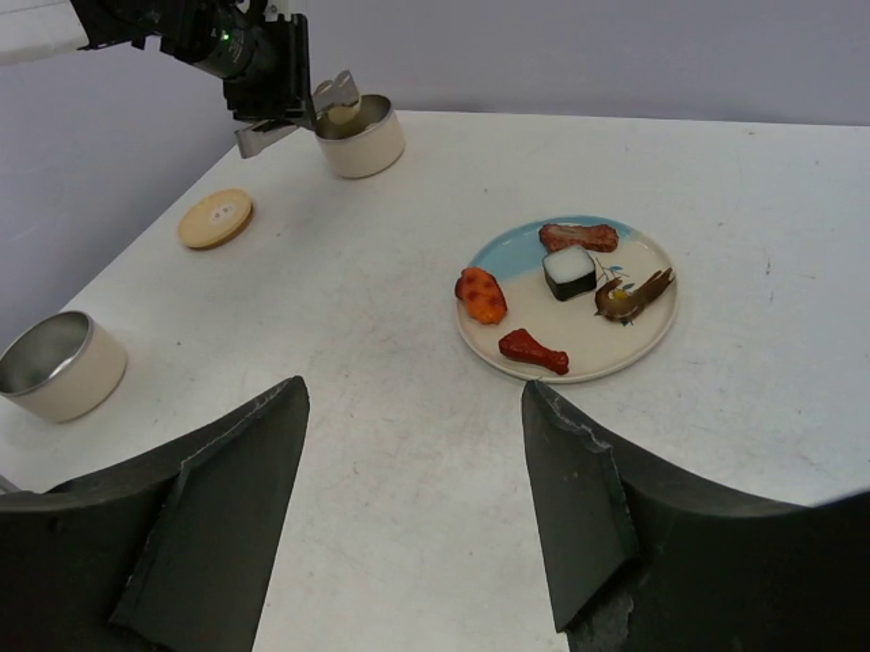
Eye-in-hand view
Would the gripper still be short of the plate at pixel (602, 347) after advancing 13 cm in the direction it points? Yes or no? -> yes
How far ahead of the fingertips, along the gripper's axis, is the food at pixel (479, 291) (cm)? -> 27.4
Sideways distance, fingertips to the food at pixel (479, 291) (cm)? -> right 4.6
